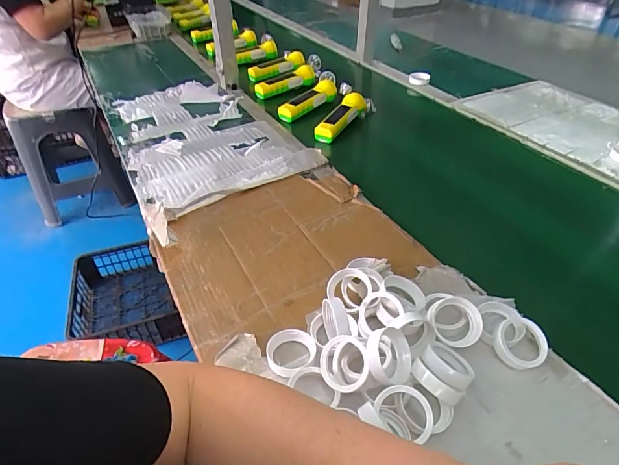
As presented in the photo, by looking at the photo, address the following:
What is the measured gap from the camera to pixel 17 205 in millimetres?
1389

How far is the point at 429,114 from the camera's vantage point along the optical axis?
33.67 inches

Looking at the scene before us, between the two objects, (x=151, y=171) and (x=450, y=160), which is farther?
(x=450, y=160)

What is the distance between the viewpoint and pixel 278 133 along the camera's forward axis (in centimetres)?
75.3

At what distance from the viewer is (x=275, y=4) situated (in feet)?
2.853

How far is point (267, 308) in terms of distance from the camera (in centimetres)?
48.8

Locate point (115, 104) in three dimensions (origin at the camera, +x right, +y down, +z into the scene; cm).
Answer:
(-36.5, -24.1, 75.5)

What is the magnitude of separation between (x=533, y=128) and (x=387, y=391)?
0.604 metres

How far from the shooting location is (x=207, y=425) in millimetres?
274

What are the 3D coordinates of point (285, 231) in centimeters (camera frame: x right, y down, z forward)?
(-3.5, -0.1, 58.4)

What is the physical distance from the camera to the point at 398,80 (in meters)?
0.924

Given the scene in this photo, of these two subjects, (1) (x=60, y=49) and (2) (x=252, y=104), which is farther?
(1) (x=60, y=49)

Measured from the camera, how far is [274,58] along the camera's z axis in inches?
33.76

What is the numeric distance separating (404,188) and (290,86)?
32.7cm

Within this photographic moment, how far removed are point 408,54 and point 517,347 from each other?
33.44 inches

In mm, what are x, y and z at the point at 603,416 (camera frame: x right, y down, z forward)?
(273, 170, 371)

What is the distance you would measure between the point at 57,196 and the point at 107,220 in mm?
213

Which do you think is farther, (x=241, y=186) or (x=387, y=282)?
(x=241, y=186)

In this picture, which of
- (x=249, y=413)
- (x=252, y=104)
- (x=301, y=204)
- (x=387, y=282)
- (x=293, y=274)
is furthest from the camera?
(x=252, y=104)

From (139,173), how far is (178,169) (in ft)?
0.206

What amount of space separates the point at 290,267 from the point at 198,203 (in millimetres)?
177

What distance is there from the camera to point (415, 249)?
1.826 ft

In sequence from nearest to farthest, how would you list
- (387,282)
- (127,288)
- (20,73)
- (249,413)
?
(249,413) → (387,282) → (20,73) → (127,288)
